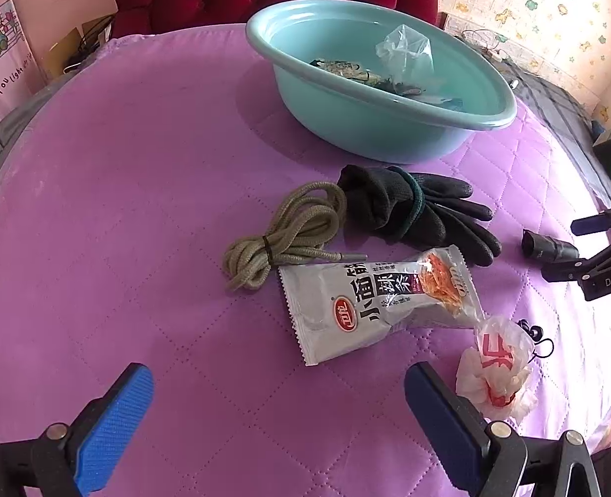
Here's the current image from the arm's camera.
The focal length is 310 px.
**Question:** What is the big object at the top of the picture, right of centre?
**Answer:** It is a light teal plastic basin with a few things inside.

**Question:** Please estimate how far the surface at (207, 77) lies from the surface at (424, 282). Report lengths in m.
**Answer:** About 0.330 m.

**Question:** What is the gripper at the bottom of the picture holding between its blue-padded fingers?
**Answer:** Nothing, it's open and empty

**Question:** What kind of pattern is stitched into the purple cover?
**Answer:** A quilted diamond pattern

